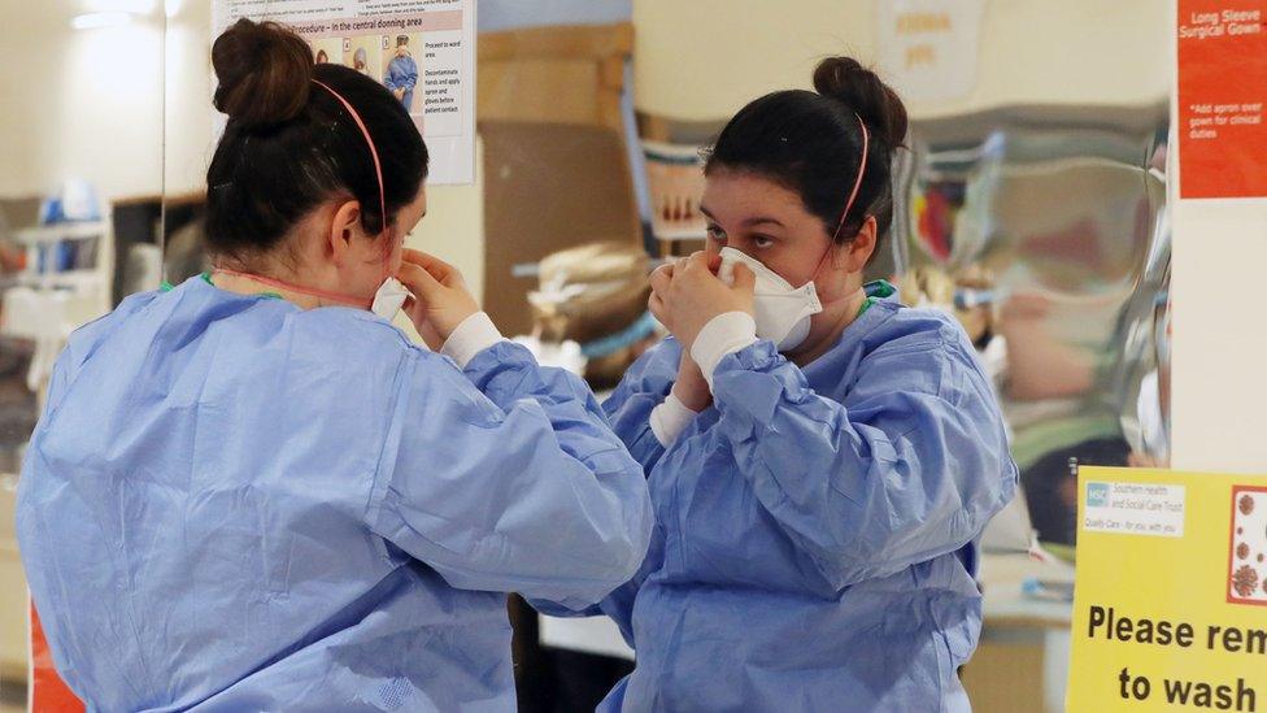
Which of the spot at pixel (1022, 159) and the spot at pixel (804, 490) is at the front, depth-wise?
spot at pixel (804, 490)
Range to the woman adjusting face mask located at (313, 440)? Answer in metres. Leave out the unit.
2.09
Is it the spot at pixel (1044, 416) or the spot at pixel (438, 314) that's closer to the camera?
spot at pixel (438, 314)
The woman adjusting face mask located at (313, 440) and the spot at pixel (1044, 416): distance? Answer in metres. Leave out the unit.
1.17
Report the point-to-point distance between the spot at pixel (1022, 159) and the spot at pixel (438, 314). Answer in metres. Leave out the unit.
0.91
